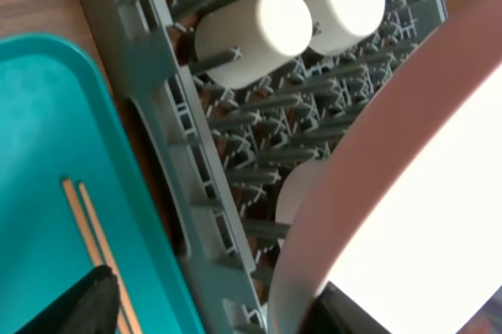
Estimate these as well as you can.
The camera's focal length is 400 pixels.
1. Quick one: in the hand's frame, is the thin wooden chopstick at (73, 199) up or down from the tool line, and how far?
Move the gripper 10.9 centimeters down.
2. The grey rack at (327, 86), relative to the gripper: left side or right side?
Hmm, right.
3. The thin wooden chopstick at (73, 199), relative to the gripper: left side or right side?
Hmm, left.
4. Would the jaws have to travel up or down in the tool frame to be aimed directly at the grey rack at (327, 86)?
Move down.
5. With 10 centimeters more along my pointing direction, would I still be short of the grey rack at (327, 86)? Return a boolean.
True
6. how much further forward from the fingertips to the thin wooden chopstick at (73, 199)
Approx. 19.8 centimeters.
